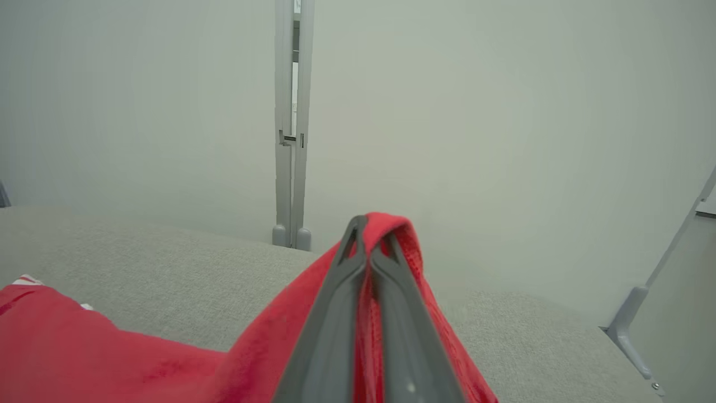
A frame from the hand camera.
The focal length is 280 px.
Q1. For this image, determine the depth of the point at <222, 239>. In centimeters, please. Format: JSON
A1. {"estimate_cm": 47.2}

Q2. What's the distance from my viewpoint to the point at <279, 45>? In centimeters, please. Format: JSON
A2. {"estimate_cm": 61.5}

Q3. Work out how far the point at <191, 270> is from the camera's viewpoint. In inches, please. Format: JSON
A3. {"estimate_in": 14.4}

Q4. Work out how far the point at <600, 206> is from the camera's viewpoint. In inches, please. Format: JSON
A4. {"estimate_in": 25.7}

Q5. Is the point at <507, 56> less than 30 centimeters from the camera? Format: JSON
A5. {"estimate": false}

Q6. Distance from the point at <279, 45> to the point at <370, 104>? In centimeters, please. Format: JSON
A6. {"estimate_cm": 24.1}

